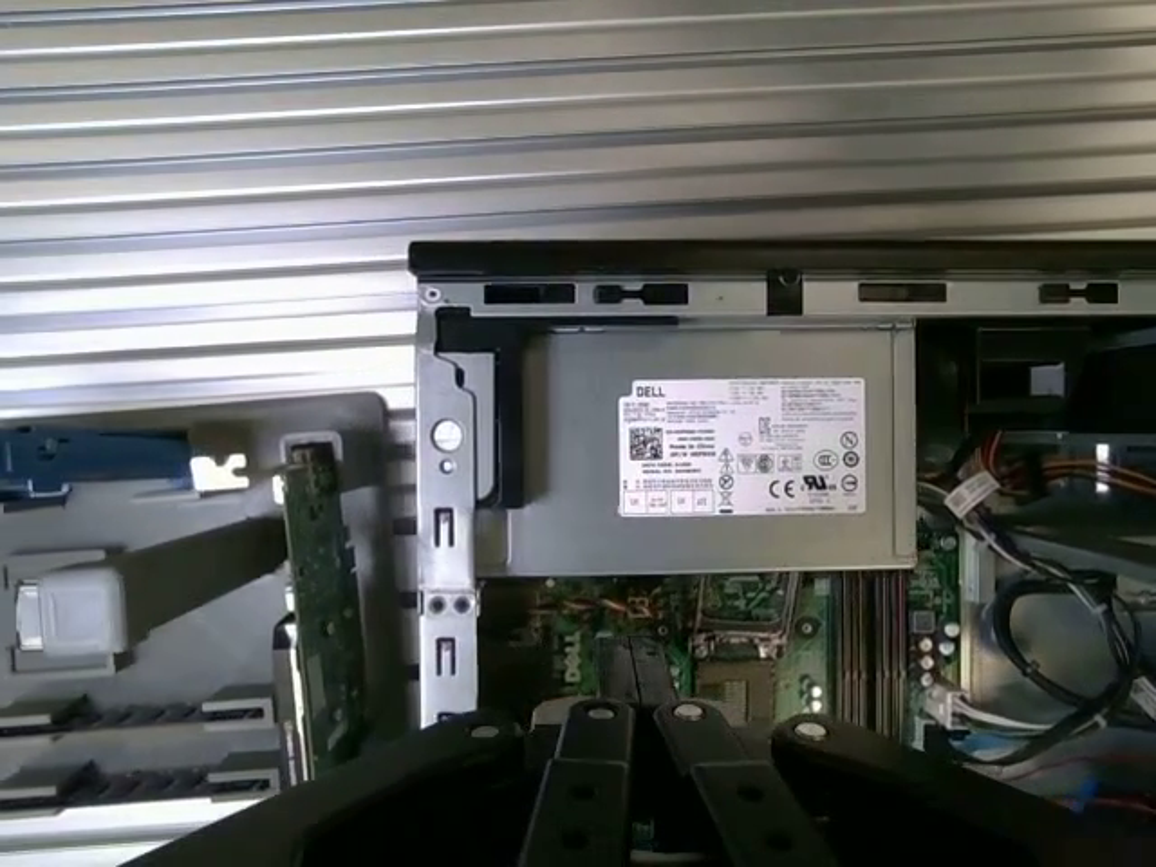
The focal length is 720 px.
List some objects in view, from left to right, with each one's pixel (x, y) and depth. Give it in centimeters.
- blue plastic part: [37, 463]; 24.2 cm
- white plastic part: [82, 609]; 23.4 cm
- white plastic part: [208, 475]; 25.2 cm
- green circuit board: [327, 613]; 32.5 cm
- green circuit board: [568, 618]; 36.7 cm
- green circuit board: [802, 676]; 37.0 cm
- green motherboard: [864, 649]; 36.7 cm
- green circuit board: [934, 587]; 37.0 cm
- white plastic part: [941, 699]; 35.2 cm
- black cable: [972, 443]; 33.4 cm
- blue plastic part: [976, 743]; 34.5 cm
- black cable: [1006, 598]; 37.7 cm
- blue plastic part: [1088, 790]; 37.8 cm
- black cable: [1109, 701]; 31.3 cm

